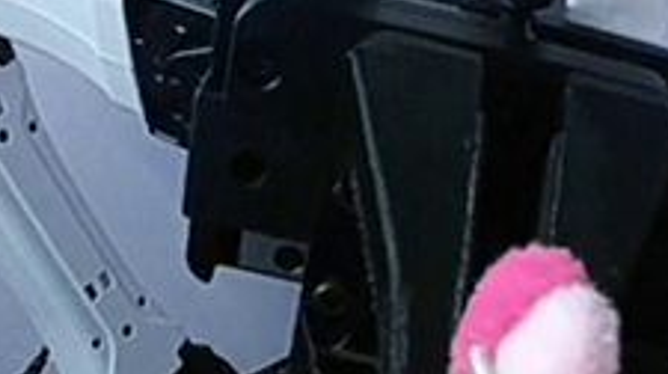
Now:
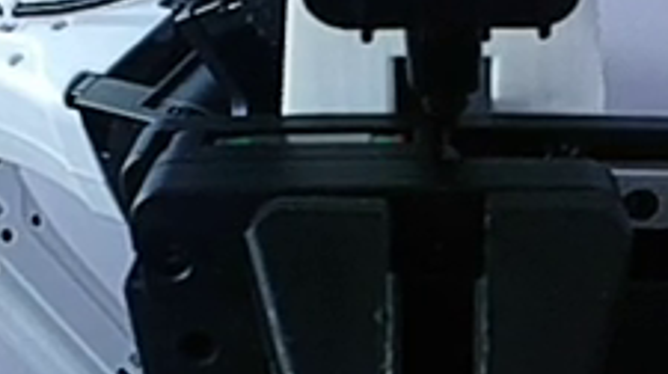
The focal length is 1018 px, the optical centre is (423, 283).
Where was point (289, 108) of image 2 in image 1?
moved
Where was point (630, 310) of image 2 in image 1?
moved
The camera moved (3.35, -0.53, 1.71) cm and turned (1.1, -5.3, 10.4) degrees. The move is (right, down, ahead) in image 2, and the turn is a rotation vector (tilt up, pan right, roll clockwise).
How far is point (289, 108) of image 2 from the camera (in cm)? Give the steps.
Same point in image 1: it moved, so can't triangulate
Depth ≈ 16.6 cm
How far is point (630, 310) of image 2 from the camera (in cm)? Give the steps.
Same point in image 1: it moved, so can't triangulate
Depth ≈ 16.0 cm
